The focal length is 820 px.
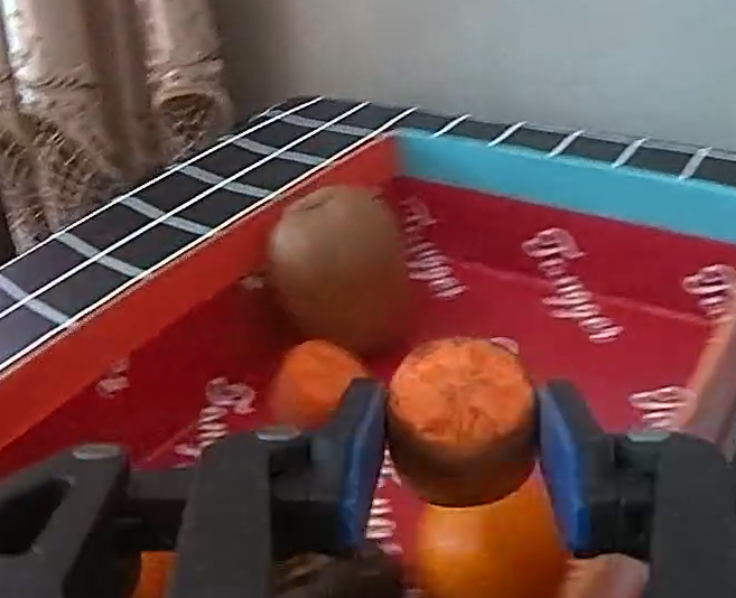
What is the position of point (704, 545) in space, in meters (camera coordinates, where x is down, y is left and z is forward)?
(0.023, -0.030, 0.070)

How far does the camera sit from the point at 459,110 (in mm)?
574

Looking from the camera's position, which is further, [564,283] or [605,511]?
[564,283]

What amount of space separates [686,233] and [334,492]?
0.23m

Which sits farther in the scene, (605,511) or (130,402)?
(130,402)

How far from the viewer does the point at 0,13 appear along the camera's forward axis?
581 mm

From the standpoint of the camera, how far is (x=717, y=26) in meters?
0.43

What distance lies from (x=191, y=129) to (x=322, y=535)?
0.59 metres

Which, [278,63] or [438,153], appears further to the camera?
[278,63]

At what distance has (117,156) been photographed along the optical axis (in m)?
0.64

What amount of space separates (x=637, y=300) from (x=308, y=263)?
130mm

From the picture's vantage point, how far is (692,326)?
299mm

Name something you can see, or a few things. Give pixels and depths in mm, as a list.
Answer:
- red-lined box (571, 193): 313 mm
- mandarin (492, 549): 191 mm
- kiwi (338, 265): 281 mm
- dark dried fruit (335, 585): 188 mm

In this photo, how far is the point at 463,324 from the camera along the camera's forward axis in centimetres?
32.3

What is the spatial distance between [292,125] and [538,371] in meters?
0.30

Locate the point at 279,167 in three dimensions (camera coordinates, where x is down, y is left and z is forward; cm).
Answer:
(-7.6, 5.2, 48.4)

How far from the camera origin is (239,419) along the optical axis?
290 millimetres

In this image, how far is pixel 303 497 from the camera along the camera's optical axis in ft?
0.30
